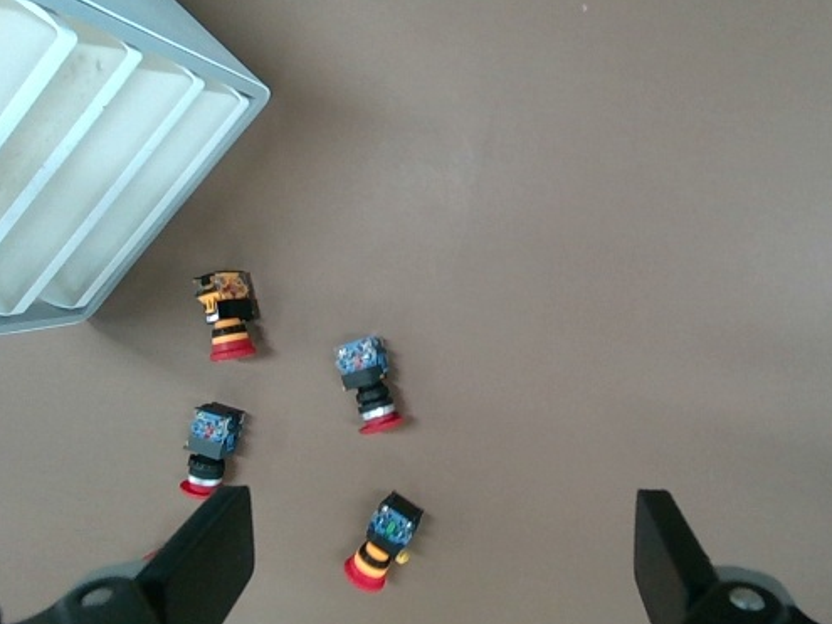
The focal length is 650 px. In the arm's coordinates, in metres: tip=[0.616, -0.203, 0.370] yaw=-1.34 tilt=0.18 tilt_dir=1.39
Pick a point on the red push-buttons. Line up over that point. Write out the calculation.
Red push-buttons: at (370, 380)
Going straight down, the gripper lands at: (549, 346)
Gap right in the picture ≈ -0.146 m
Gap up in the picture ≈ -0.025 m
Picture right, in the arm's axes = (cos(yaw), sin(yaw)) = (cos(-1.34), sin(-1.34)) = (0.229, -0.973)
Picture up, in the arm's axes = (-sin(yaw), cos(yaw)) = (0.973, 0.229)
Move = gap right * picture right + gap up * picture up = -0.146 * (0.229, -0.973) + (-0.025) * (0.973, 0.229) = (-0.058, 0.136) m
New position = tip + move = (0.616, -0.203) + (-0.058, 0.136) = (0.558, -0.067) m
Length of the move = sqrt((-0.058)^2 + 0.136^2) = 0.148 m
Lined up before moving (within 0.02 m)? 0.148 >= 0.02, so no
